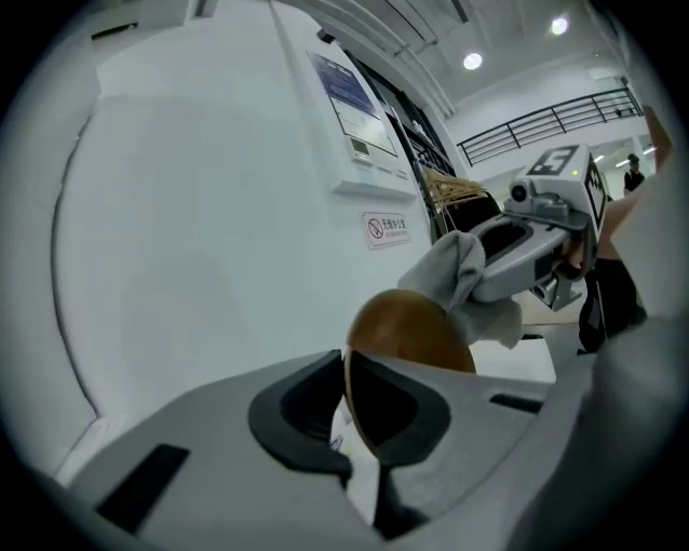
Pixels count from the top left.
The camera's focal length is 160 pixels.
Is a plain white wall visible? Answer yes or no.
yes
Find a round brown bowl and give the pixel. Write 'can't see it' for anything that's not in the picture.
column 416, row 328
